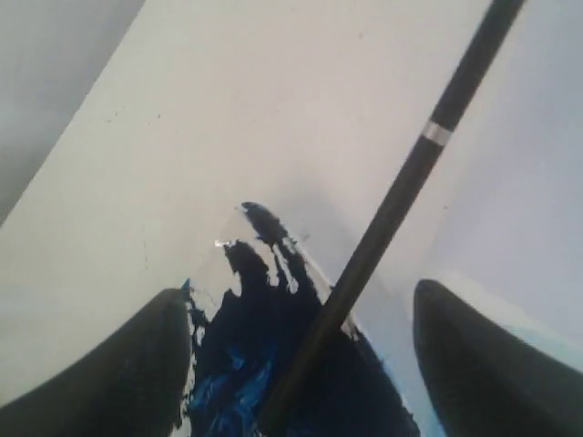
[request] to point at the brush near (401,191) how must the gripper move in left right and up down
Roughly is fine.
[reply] right: 5 centimetres, then up: 0 centimetres
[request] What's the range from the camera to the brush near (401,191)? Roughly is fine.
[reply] ~21 centimetres
